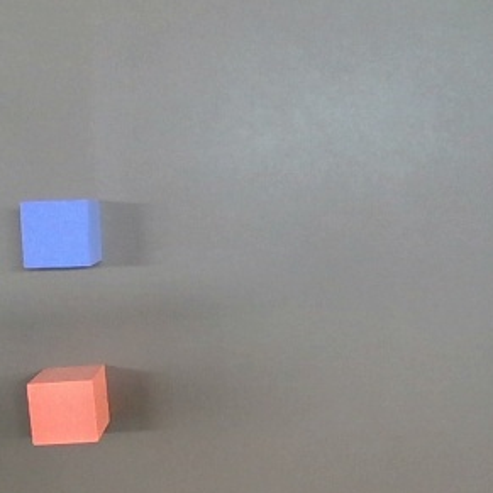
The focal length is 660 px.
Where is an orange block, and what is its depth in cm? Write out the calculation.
Location: (68, 402)
Edges: (27, 409), (108, 402)
Size in the image = √((108 - 27)² + (409 - 402)²) = 81 px
True size ≈ 7.5 cm
Distance = focal length · true size / size in the image = 660 · 7.5 / 81 = 61.1 cm
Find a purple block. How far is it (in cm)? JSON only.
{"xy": [61, 234], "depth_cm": 58.8}
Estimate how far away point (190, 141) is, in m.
0.638
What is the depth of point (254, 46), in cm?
62.6
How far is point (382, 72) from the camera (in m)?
0.631
